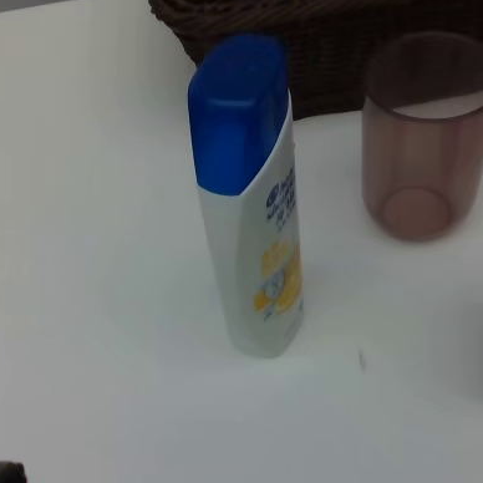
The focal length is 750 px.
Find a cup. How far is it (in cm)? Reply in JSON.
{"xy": [427, 133], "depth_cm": 37.6}
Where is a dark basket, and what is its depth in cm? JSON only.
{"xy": [345, 35], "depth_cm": 46.4}
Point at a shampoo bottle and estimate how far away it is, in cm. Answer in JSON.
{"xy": [252, 232], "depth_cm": 33.6}
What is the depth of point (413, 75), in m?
0.41
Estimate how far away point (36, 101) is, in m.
0.56
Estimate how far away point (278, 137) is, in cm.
31.4
